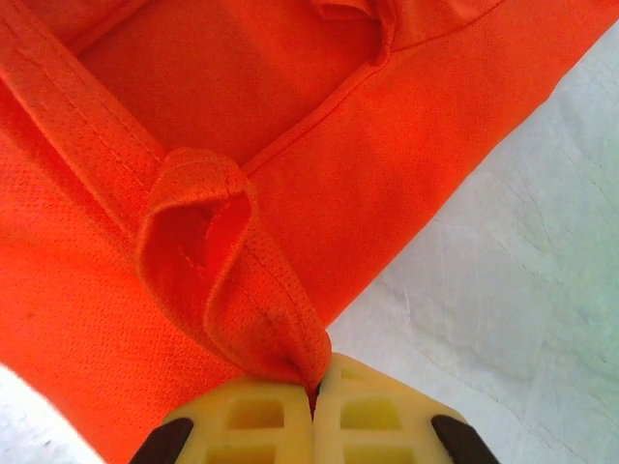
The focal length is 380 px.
Operator: Estimate the distance from the camera to the point at <469, 406>.
(A) 0.21 metres
(B) 0.10 metres
(C) 0.46 metres
(D) 0.05 metres
Robot: A
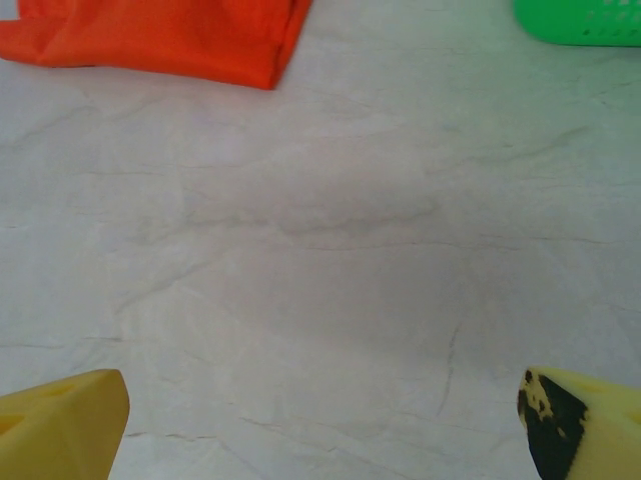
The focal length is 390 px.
Operator: Estimate the distance from the camera to the point at <66, 406>.
(A) 0.07 metres
(B) 0.05 metres
Robot: A
